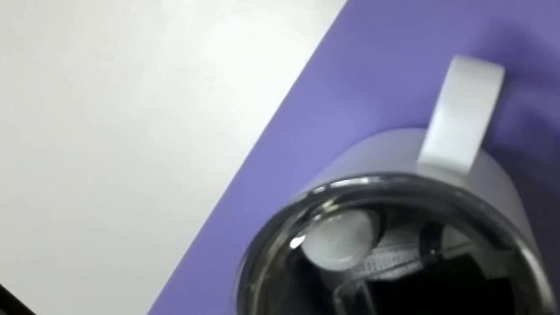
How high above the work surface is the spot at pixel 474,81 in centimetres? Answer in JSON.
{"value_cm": 8.0}
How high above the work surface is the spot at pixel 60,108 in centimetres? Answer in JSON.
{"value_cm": 0.0}
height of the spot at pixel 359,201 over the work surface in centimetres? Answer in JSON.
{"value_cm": 9.7}
